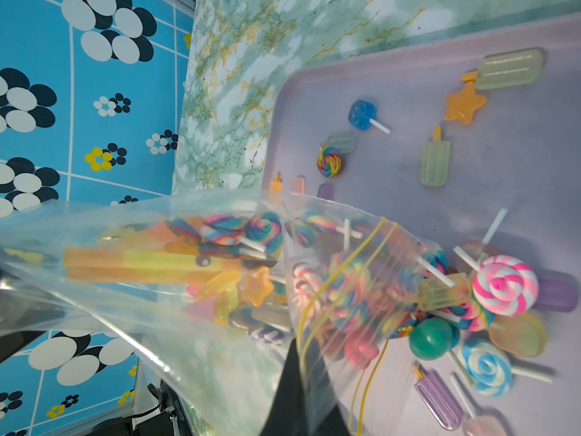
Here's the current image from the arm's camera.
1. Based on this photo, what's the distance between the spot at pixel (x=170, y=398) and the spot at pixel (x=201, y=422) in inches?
Roughly 4.9 inches
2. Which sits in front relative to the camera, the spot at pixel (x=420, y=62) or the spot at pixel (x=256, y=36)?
The spot at pixel (x=420, y=62)
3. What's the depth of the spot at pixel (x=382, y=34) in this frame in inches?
Roughly 7.5 inches
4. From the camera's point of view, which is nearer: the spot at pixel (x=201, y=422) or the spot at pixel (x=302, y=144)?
The spot at pixel (x=302, y=144)
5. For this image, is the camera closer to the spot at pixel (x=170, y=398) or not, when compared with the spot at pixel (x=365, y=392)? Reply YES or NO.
NO
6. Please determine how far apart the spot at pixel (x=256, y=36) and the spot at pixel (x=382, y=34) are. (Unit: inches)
Roughly 8.0 inches
